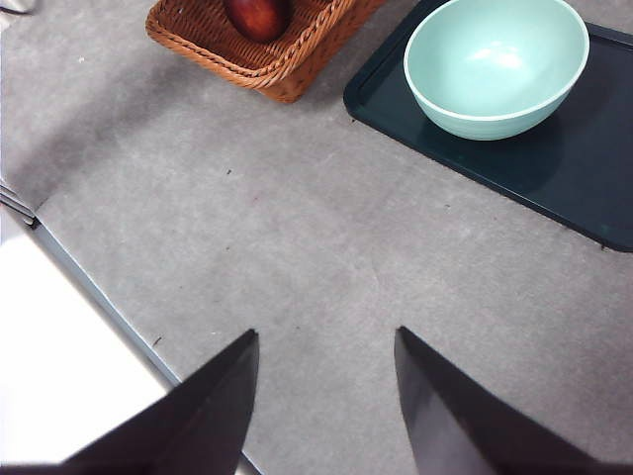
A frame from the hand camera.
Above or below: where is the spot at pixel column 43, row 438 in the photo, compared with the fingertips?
Below.
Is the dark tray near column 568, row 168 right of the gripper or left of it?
Right.
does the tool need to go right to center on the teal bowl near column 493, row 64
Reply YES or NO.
YES.
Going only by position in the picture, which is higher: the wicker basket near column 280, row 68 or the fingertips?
The wicker basket near column 280, row 68.
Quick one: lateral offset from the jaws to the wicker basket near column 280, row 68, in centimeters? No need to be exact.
Left 4 centimeters.
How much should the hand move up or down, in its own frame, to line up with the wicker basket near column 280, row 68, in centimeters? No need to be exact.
Up 7 centimeters.
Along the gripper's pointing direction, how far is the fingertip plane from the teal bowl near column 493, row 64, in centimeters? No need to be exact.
28 centimeters.
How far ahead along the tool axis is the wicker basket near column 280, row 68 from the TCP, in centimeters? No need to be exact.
28 centimeters.
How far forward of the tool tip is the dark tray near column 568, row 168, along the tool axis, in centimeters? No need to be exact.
21 centimeters.
